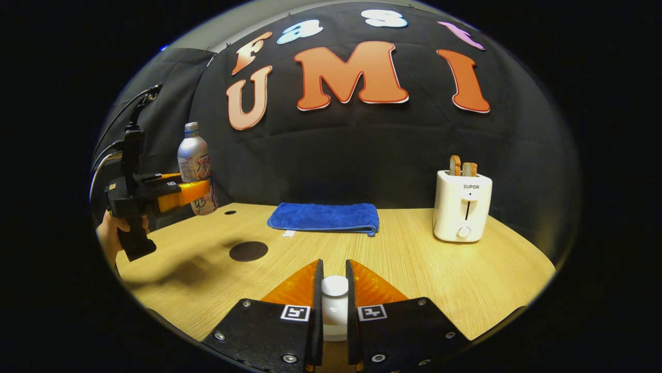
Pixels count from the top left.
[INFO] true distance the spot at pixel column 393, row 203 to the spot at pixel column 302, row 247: 0.343 meters
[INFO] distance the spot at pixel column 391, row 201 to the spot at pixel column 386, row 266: 0.312 meters
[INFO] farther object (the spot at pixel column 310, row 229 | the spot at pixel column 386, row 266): the spot at pixel column 310, row 229
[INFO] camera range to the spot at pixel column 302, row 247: 0.347 meters
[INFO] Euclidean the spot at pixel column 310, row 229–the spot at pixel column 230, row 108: 0.733 meters
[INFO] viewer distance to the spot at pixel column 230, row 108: 0.590 meters
